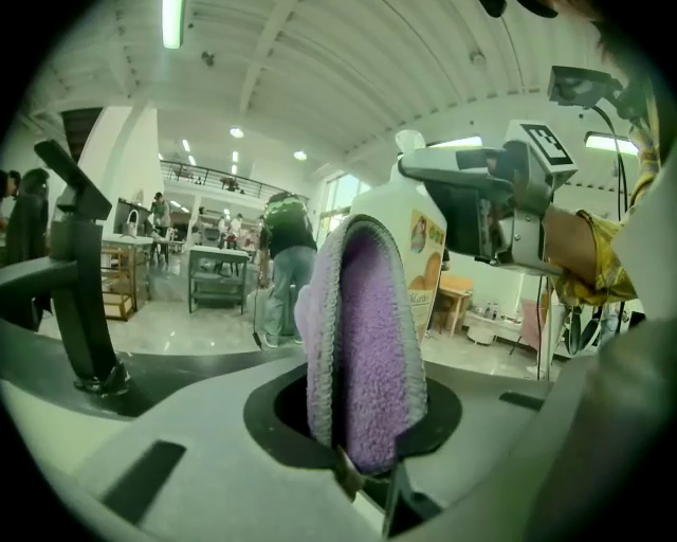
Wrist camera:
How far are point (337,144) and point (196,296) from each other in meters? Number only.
3.23

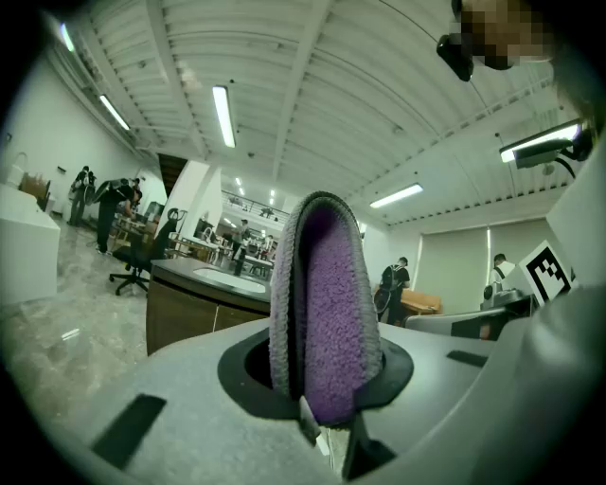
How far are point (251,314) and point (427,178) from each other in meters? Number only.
3.13

